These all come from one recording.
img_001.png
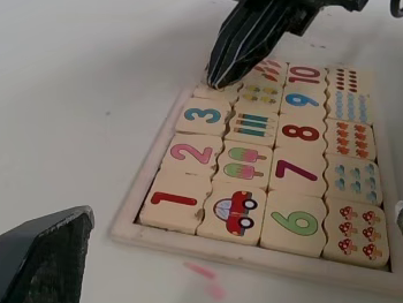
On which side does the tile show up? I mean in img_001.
Right.
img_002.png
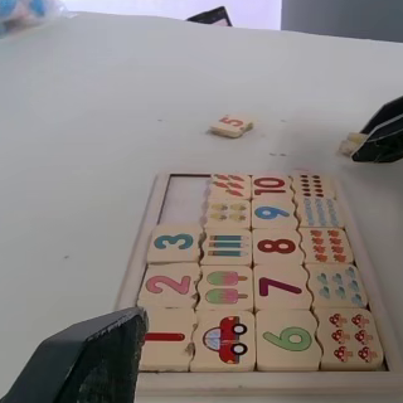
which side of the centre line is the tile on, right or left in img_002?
Right.
